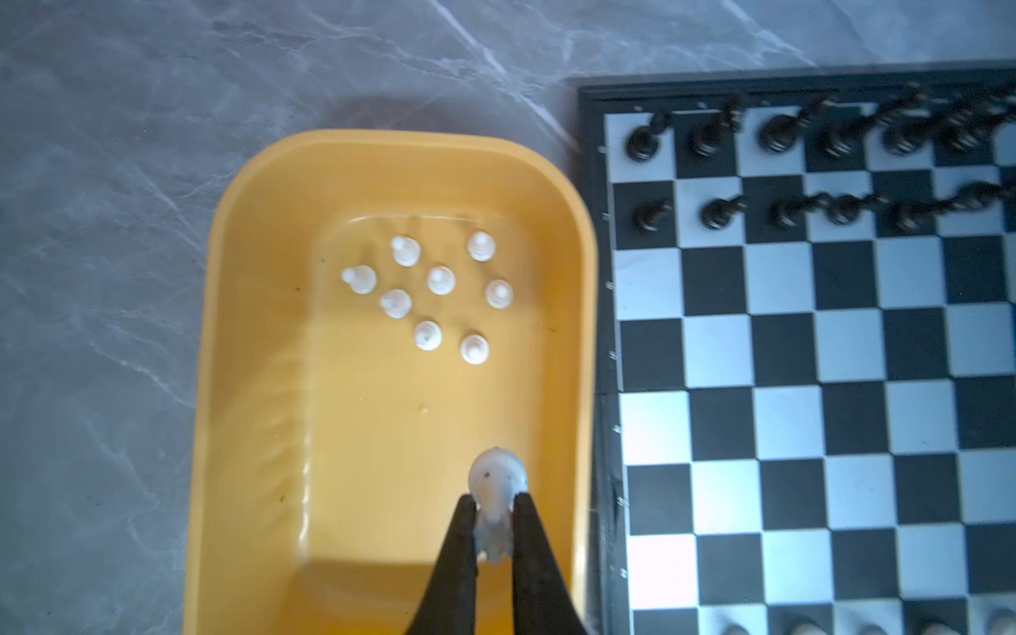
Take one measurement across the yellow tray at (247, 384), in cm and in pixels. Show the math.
Physical size ≈ 16.3 cm
Edge pixels: (198, 379), (592, 395)
Size in pixels = √((592 − 198)² + (395 − 379)²) = 394 px
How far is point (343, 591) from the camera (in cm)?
20.4
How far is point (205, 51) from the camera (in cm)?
22.2
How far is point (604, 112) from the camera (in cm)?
19.8
